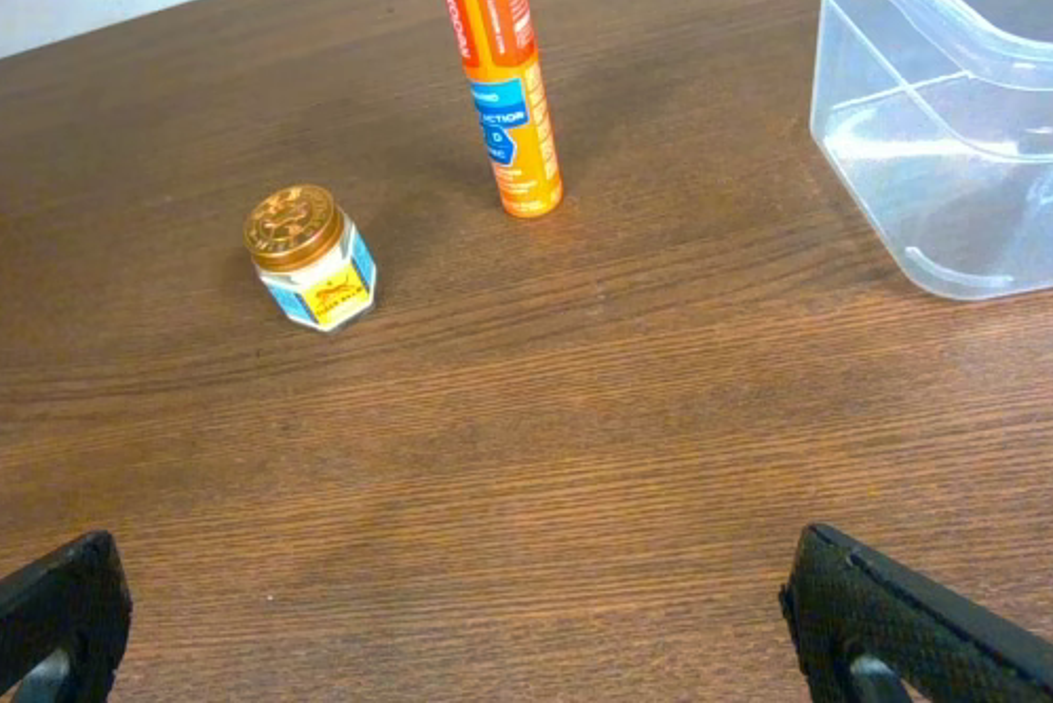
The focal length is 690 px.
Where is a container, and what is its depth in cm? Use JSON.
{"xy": [501, 24], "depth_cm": 23.6}
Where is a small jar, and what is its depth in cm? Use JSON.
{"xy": [304, 241], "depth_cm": 26.1}
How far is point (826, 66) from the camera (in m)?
0.241
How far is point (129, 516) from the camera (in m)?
0.262
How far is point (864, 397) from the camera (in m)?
0.217
